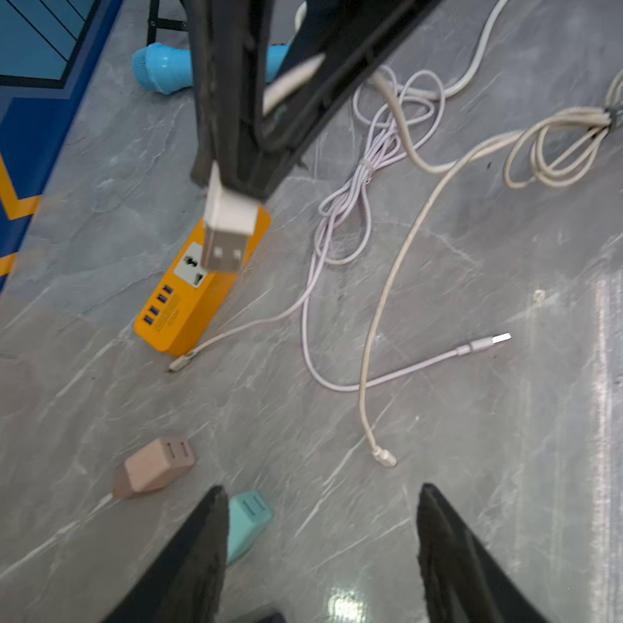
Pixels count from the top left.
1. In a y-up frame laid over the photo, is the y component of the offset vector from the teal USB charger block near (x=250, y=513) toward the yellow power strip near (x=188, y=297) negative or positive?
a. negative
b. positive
b
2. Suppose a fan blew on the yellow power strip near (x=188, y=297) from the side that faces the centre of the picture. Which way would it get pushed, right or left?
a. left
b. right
a
